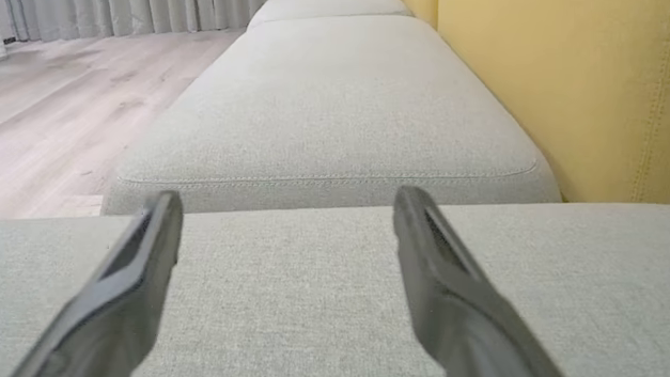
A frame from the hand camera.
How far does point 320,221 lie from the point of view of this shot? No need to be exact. 44 cm
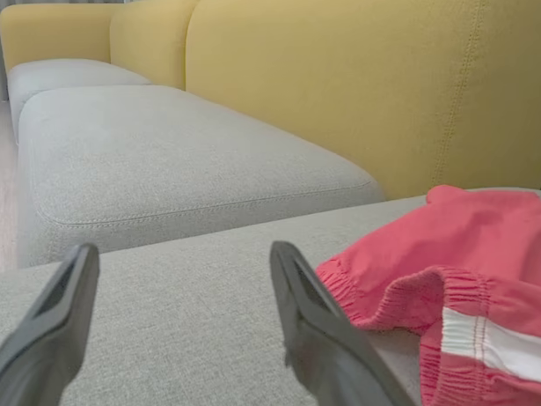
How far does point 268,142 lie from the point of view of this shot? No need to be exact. 80 cm
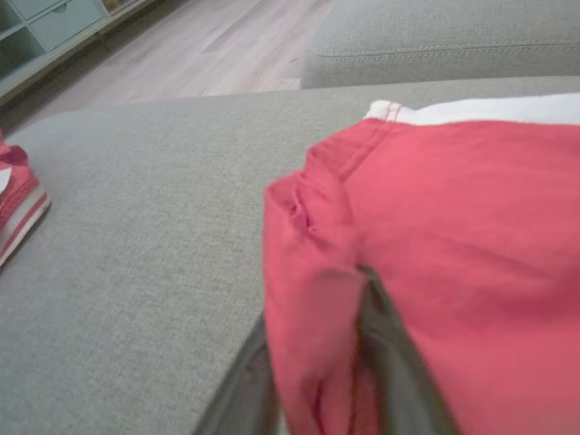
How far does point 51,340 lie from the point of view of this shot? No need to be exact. 18 cm
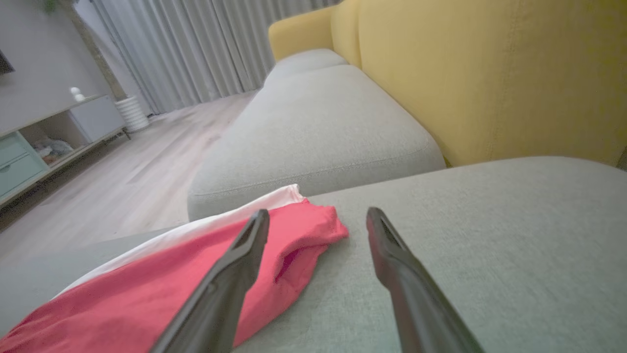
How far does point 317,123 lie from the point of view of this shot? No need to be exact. 58 cm
